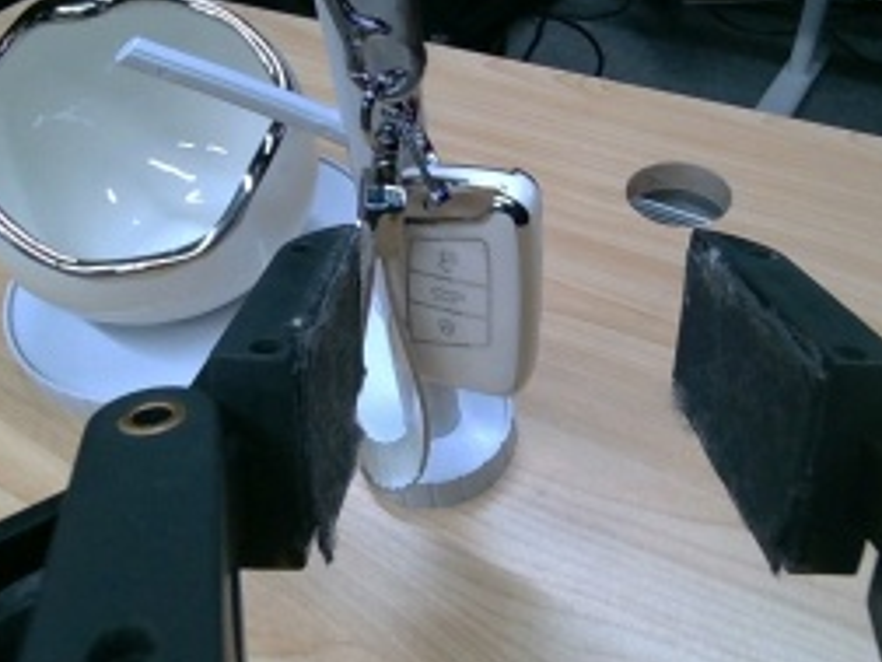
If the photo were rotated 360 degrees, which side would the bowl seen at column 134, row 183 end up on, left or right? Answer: Left
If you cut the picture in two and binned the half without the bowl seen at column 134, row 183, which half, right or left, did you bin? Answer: Right
